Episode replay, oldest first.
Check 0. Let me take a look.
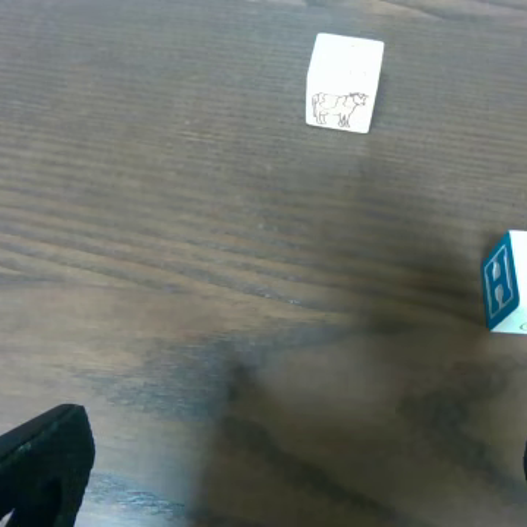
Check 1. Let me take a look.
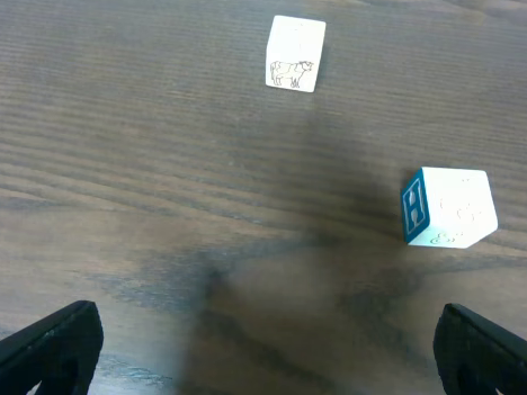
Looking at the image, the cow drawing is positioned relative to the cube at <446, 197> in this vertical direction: up.
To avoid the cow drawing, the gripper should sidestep left.
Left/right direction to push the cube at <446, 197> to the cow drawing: left.
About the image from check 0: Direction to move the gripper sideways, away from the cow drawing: left.
